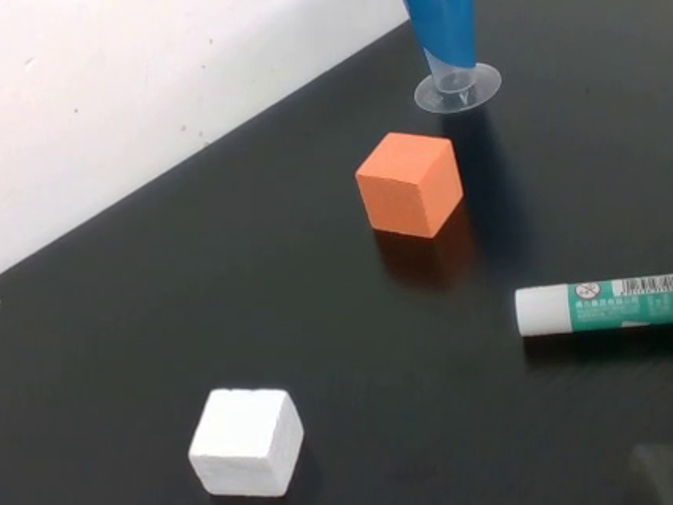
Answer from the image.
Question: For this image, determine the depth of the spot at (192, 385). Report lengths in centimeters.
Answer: 45.9 centimeters.

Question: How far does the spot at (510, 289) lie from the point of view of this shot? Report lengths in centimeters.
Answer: 44.9 centimeters.

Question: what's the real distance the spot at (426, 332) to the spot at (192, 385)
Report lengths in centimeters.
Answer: 11.4 centimeters.

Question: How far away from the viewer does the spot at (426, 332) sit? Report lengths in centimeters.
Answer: 44.2 centimeters.

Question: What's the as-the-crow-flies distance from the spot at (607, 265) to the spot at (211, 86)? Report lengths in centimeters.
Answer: 29.7 centimeters.

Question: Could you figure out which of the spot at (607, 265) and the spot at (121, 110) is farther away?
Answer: The spot at (121, 110).

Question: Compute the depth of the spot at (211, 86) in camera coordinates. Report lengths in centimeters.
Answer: 62.7 centimeters.

